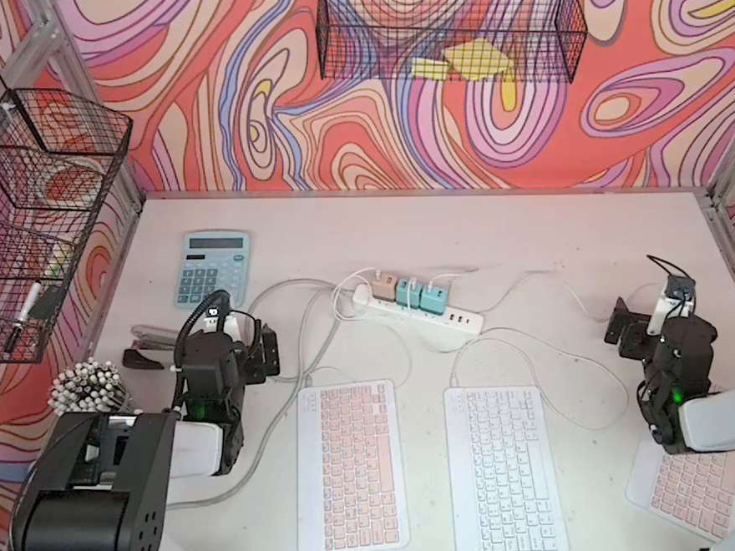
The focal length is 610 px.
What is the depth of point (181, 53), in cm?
103.0
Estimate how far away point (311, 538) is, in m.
0.822
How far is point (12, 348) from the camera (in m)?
0.704
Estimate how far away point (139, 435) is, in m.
0.499
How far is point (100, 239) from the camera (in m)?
1.160
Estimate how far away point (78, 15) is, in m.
0.973
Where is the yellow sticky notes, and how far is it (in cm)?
(479, 58), 92.6 cm
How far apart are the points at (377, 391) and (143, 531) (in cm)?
51.5
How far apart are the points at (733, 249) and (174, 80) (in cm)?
109.3
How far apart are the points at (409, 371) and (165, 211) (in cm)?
61.7
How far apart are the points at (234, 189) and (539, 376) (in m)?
0.708
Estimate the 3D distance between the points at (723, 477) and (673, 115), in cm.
63.8
